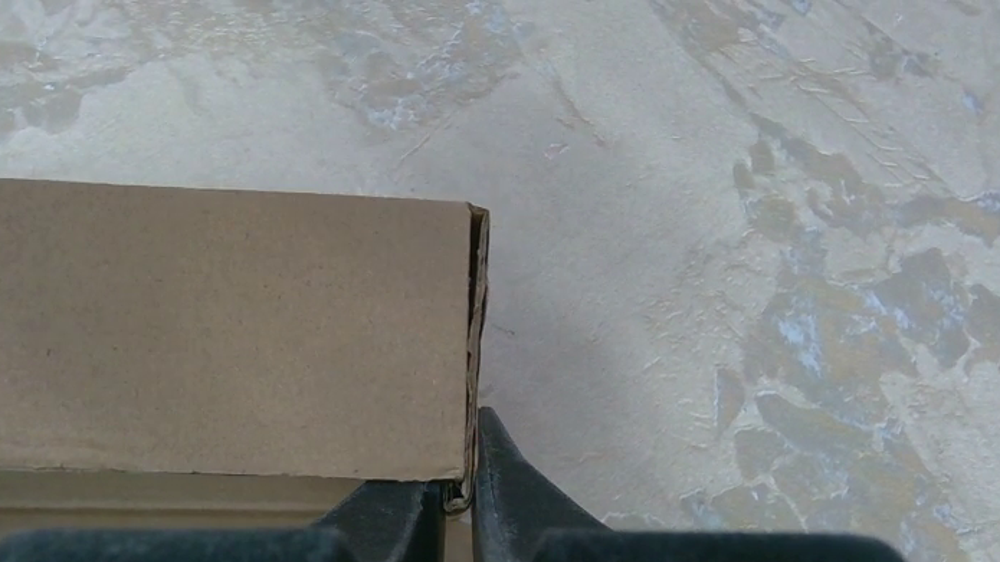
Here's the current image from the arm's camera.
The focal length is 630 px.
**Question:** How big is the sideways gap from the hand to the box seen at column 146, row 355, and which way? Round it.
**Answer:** 5 centimetres to the left

